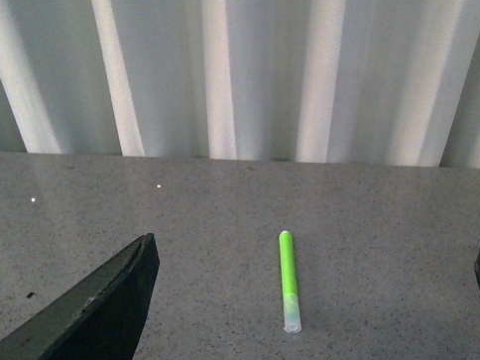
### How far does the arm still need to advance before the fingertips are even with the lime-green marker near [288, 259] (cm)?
26.4

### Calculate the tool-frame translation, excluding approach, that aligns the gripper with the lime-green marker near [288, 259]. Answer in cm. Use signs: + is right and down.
[0.4, 24.8]

